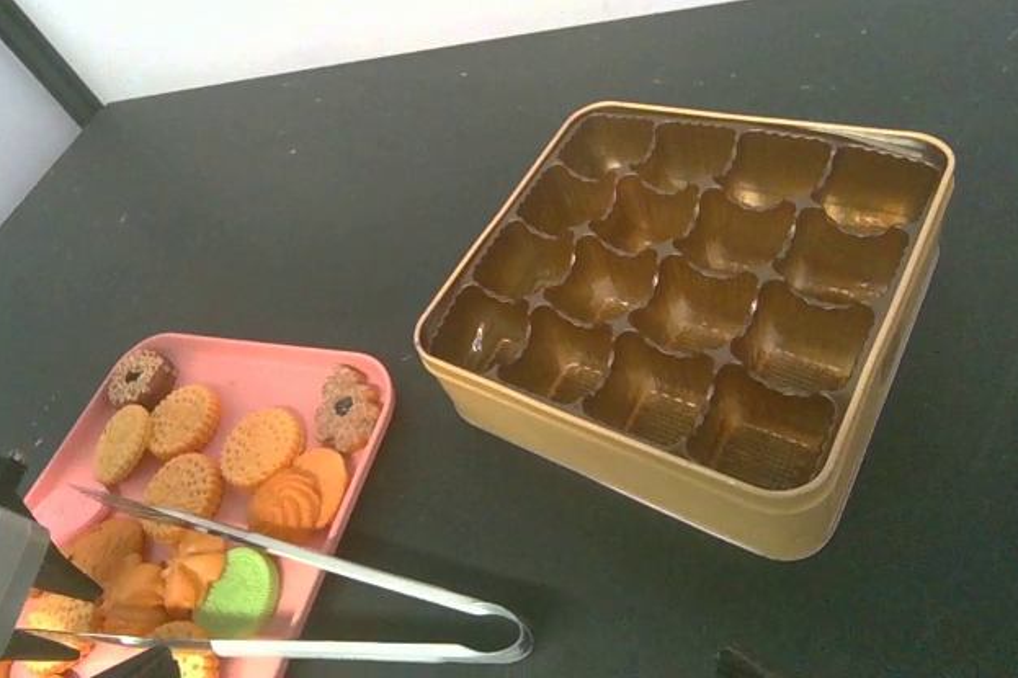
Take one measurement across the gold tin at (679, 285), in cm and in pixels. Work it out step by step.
Actual span ~ 18.2 cm
Edges: (604, 484), (744, 116)
Span in the image = sqrt((744 - 604)**2 + (484 - 116)**2) = 394 px
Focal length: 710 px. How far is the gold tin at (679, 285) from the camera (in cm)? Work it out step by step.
Distance from the camera = focal length * actual span / span in the image = 710 * 18.2 / 394 = 32.8 cm
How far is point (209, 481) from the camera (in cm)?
37.6
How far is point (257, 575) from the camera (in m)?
0.33
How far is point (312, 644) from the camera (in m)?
0.29
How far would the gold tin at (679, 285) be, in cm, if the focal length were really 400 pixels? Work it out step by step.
Distance from the camera = focal length * actual span / span in the image = 400 * 18.2 / 394 = 18.5 cm
